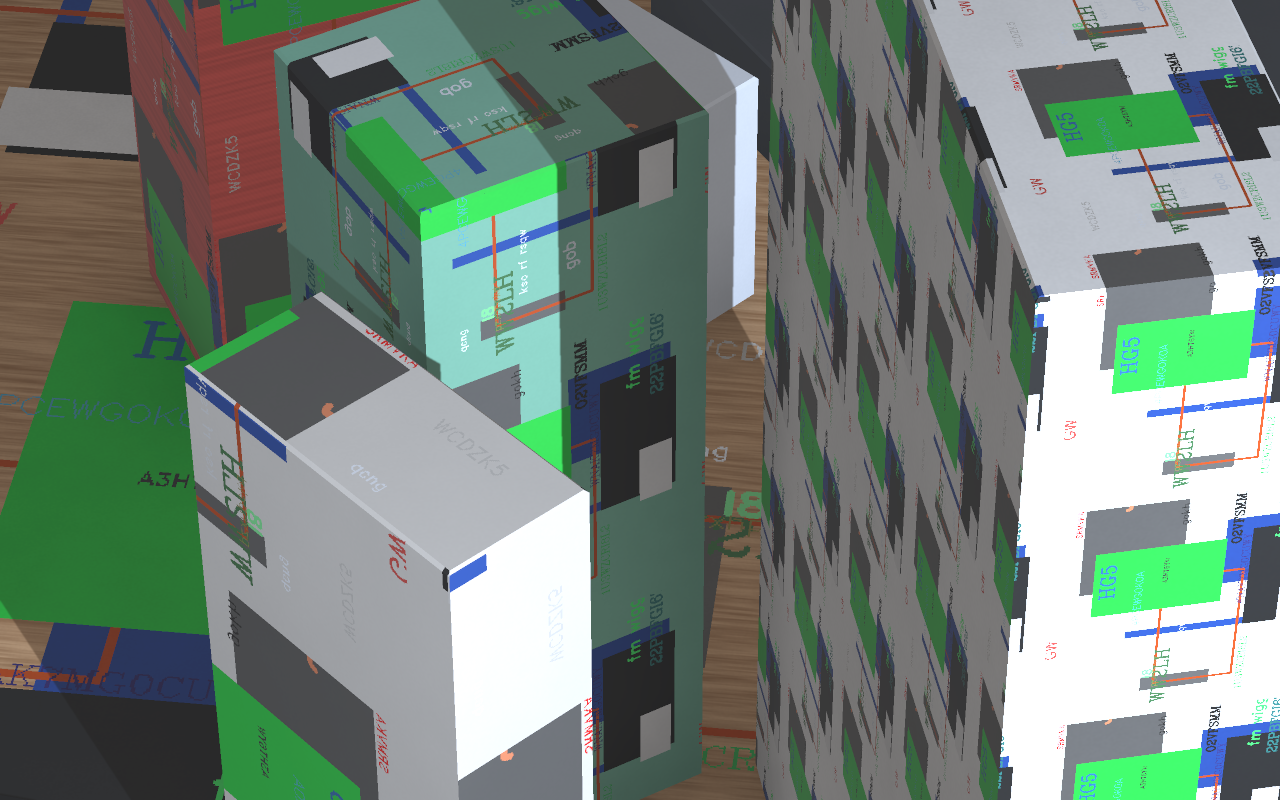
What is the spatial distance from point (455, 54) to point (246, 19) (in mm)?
152

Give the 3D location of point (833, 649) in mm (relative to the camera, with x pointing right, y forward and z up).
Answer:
(43, 940, -55)

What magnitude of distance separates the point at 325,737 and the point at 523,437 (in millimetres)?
85

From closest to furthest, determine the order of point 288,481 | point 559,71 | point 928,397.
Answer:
point 928,397, point 288,481, point 559,71

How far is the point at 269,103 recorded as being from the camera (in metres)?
1.11

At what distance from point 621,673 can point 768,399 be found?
0.285 feet

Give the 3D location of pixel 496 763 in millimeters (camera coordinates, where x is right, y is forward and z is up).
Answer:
(-30, 895, -76)

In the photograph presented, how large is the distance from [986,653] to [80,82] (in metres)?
0.58

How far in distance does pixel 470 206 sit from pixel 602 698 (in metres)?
0.17

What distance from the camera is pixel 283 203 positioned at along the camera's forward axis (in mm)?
1131

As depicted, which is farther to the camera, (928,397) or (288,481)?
(288,481)

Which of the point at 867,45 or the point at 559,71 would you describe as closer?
the point at 867,45

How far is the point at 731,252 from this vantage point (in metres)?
1.20

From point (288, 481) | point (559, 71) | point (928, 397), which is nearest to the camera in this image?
point (928, 397)

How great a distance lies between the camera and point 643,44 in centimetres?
117.4

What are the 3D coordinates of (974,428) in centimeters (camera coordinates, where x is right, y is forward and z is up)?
(6.0, 76.6, -0.5)

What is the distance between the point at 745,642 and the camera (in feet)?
3.64

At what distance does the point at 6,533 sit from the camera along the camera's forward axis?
114.0cm

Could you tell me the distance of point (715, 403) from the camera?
1.18 metres

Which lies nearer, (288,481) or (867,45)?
(867,45)

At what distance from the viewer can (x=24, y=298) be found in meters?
1.21

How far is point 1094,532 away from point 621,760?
1.066 ft

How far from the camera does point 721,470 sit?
1159mm
